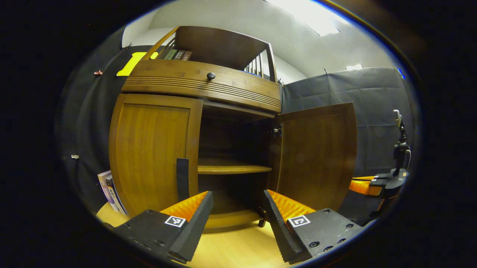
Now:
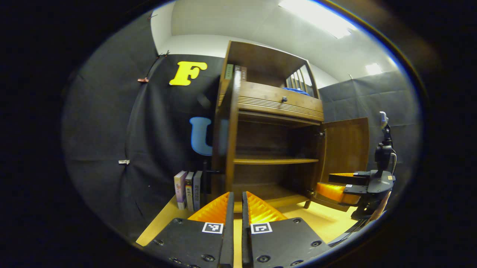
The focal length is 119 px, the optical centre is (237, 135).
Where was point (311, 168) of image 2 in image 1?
[264, 180]
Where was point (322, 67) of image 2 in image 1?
[293, 64]
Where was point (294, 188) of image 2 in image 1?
[247, 203]
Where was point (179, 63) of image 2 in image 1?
[133, 54]
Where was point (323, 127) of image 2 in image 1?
[279, 120]
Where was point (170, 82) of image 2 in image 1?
[117, 74]
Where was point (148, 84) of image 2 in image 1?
[101, 77]
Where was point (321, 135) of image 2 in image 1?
[276, 133]
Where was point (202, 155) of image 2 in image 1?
hidden
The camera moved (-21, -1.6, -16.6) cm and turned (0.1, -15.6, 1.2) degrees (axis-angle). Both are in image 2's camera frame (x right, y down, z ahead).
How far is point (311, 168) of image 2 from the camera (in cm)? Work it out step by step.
Same point in image 1: (264, 180)
Lens distortion: too large to triangulate
Estimated depth ≈ 58.2 cm
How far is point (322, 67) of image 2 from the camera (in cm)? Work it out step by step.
Same point in image 1: (293, 64)
Lens distortion: too large to triangulate
Estimated depth ≈ 162.0 cm
